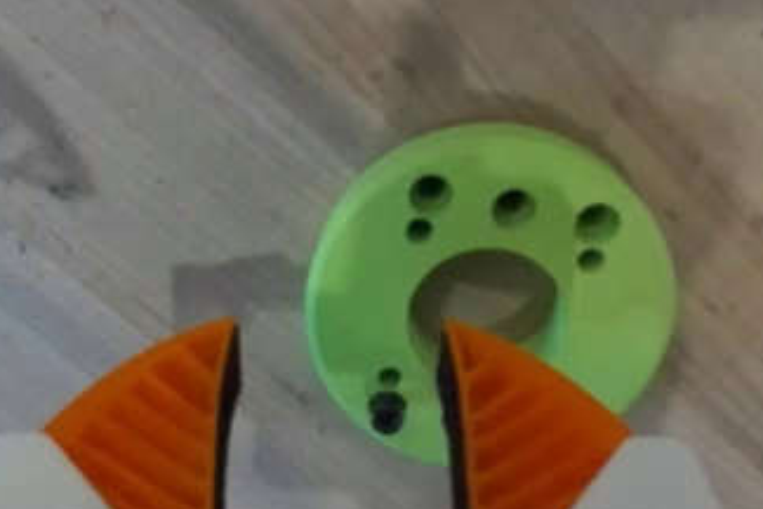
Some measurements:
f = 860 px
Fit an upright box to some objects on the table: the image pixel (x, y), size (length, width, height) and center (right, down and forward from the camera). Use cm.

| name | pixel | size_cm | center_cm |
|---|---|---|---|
| green plastic disc | [540, 196] | [8.7, 8.0, 2.4] | [2.4, 0.7, 22.2] |

